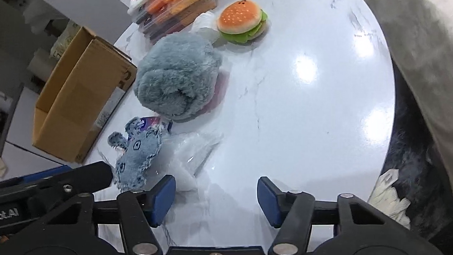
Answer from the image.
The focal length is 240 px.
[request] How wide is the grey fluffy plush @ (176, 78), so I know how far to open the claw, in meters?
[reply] 0.074m
